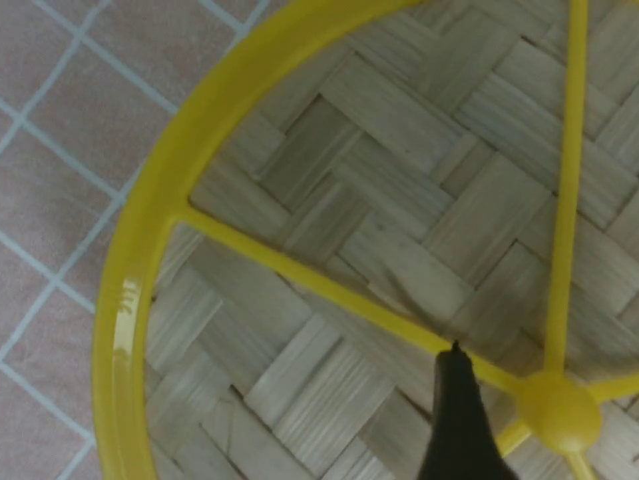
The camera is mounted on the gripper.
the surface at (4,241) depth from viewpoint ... 254mm.
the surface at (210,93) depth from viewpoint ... 176mm.
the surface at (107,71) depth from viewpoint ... 252mm.
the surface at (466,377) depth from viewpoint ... 99mm.
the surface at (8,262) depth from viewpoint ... 254mm.
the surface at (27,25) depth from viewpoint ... 256mm.
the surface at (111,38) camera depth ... 253mm.
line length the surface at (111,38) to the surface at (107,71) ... 14mm.
